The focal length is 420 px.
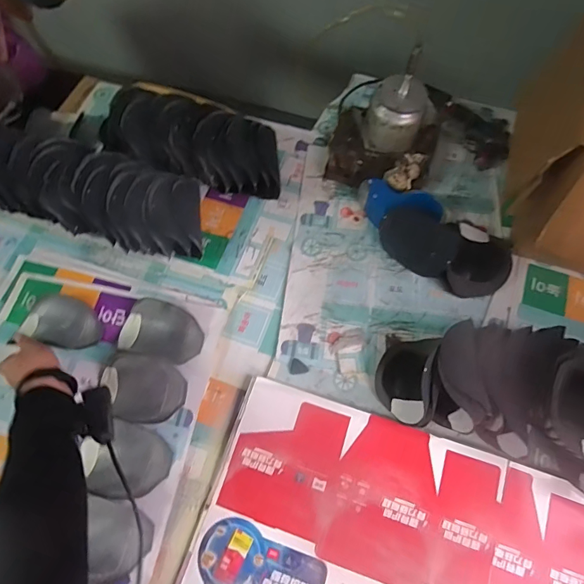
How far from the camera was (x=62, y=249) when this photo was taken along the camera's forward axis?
0.80 metres

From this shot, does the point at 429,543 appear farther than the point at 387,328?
No

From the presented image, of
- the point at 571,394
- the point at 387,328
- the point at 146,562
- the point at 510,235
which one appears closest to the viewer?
the point at 571,394

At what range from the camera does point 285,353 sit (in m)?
0.70

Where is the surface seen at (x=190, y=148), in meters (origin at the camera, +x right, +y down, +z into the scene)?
(-0.191, -0.272, 0.790)

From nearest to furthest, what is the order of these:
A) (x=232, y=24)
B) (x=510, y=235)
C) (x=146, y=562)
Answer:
(x=146, y=562) < (x=510, y=235) < (x=232, y=24)

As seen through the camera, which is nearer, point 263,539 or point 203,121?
point 263,539

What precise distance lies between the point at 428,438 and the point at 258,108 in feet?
6.16

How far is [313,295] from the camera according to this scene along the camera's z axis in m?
0.75

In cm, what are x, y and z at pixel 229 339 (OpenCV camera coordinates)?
(-10.6, 8.0, 71.0)

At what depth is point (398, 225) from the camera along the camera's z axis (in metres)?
0.73

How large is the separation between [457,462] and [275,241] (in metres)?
0.48

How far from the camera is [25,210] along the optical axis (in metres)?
0.78

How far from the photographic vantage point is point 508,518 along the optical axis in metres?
0.58

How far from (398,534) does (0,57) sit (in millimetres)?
1466

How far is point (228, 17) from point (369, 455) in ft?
7.17

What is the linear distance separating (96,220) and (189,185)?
17.1cm

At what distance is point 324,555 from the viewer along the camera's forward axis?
57.4cm

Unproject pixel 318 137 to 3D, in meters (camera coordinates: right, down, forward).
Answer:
(0.057, -0.334, 0.904)

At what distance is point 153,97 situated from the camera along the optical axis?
2.659ft

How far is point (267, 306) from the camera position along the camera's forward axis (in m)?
0.74

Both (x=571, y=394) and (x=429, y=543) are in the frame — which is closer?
(x=571, y=394)

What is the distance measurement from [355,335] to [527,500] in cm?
33.8
